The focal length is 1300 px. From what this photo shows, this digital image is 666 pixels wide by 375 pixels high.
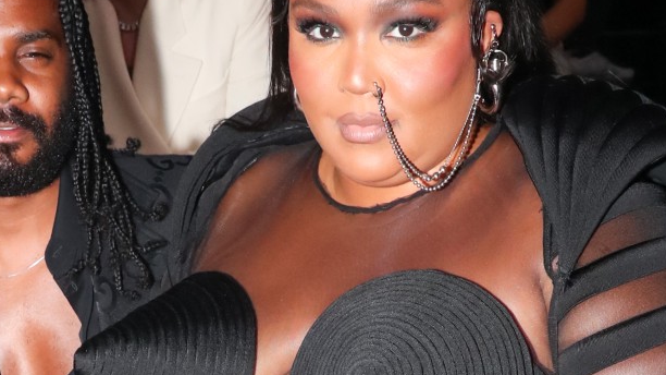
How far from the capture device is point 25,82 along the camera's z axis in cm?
211

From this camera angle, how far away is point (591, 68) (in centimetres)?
359

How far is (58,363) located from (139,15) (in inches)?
58.9

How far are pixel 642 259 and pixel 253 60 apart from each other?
2018 millimetres

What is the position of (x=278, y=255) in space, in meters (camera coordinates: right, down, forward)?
(-0.07, 0.09, 1.70)

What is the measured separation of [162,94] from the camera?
327 cm

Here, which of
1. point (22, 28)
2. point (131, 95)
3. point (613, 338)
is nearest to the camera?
point (613, 338)

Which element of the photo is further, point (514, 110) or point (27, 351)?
point (27, 351)

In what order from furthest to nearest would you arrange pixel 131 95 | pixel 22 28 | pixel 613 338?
pixel 131 95, pixel 22 28, pixel 613 338

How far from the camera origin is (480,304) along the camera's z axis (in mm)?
1484

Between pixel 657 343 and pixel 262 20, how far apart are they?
83.1 inches

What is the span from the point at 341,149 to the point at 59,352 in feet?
2.50

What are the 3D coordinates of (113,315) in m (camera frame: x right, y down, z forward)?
(-0.36, 0.21, 2.10)

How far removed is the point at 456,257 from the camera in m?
1.54

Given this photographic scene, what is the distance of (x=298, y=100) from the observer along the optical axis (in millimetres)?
1709

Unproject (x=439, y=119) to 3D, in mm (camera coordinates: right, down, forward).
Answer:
(128, -82, 1576)

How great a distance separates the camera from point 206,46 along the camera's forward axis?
328cm

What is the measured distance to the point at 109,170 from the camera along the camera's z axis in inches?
87.0

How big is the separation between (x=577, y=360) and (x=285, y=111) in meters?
0.65

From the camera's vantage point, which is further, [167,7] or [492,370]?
[167,7]

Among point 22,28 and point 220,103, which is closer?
point 22,28

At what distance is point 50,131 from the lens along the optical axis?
2.14 metres

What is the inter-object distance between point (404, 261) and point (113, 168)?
2.72 ft
